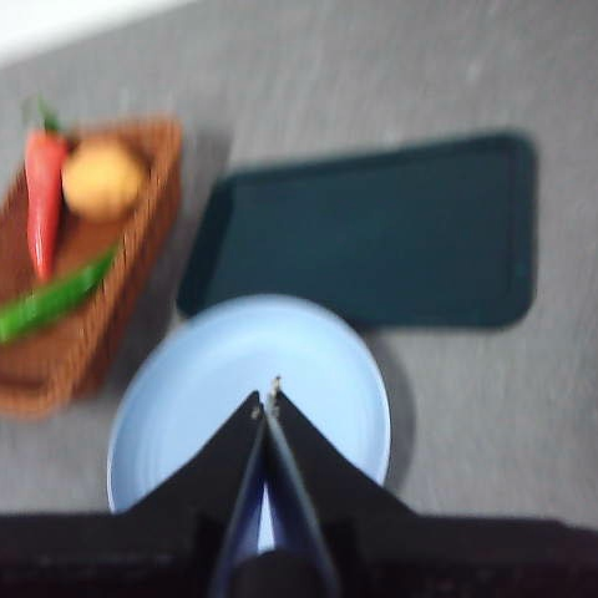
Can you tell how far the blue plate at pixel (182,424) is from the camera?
41.9 cm.

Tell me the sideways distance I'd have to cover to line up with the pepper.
18.6 cm left.

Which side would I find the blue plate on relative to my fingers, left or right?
Left.

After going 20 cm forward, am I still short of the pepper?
Yes.

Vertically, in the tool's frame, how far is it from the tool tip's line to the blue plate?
16.7 cm down.

